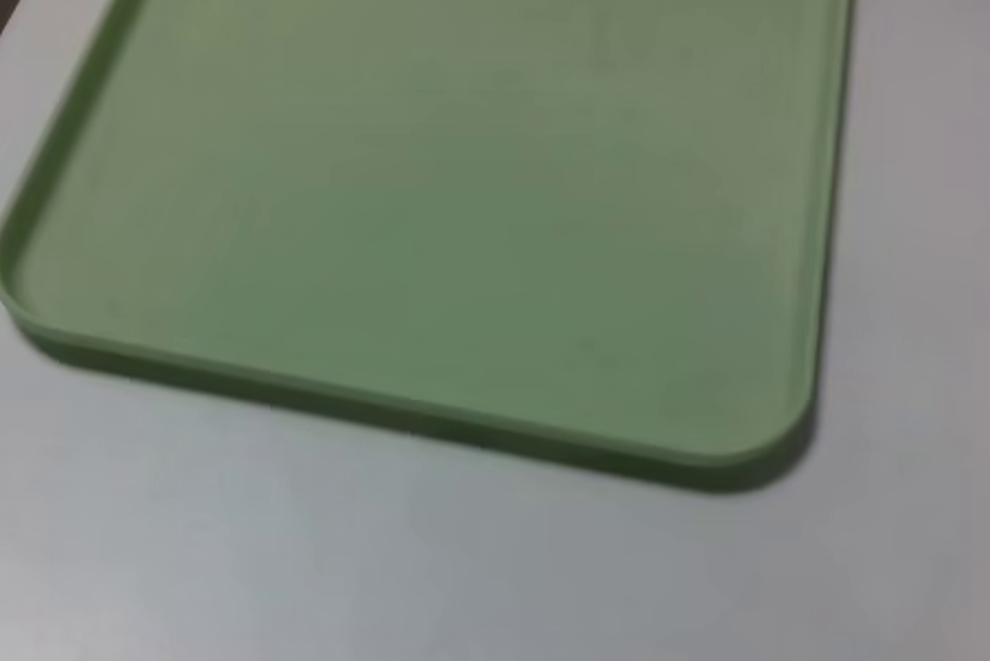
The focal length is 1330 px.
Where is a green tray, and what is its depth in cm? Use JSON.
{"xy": [462, 172], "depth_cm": 46.4}
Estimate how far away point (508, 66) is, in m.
0.490
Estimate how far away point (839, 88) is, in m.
0.479
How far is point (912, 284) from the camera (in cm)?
44.0
